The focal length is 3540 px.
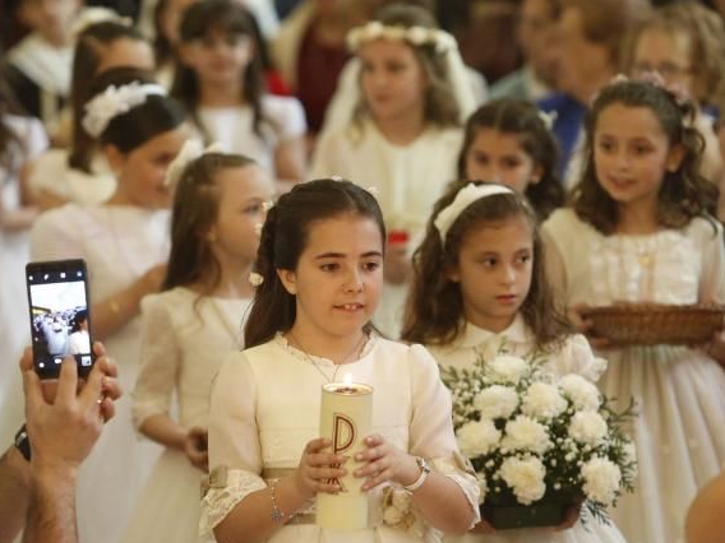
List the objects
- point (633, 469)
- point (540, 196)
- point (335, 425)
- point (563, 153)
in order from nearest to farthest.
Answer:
point (335, 425)
point (633, 469)
point (540, 196)
point (563, 153)

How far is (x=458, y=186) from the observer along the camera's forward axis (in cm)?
1048

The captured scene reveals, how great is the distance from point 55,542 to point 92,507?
4148 mm

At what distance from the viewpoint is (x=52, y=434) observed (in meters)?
7.60

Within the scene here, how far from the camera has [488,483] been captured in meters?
8.75

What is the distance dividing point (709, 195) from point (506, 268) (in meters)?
1.89

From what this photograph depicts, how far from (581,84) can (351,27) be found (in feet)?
9.53

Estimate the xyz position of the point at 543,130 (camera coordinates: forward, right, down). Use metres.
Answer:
(11.98, 0.61, -0.48)

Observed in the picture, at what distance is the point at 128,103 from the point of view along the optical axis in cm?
1190

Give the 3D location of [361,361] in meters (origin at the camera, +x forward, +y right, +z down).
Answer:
(8.28, 0.00, 0.21)

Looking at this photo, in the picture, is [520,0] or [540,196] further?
[520,0]

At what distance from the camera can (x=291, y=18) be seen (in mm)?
19656

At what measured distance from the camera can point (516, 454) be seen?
8726 mm

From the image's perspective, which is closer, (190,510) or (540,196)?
(190,510)

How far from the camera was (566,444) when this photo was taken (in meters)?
8.76

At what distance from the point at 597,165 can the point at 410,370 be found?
2.83 metres

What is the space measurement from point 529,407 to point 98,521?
3121 mm

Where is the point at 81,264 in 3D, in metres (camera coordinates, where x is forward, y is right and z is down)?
(8.32, -0.66, -0.02)

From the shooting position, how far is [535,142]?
1190 centimetres

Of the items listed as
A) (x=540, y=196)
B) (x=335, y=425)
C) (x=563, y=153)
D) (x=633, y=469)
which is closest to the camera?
(x=335, y=425)

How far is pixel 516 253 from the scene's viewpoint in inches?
380

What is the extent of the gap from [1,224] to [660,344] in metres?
4.65

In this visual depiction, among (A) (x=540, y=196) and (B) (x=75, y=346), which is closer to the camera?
(B) (x=75, y=346)
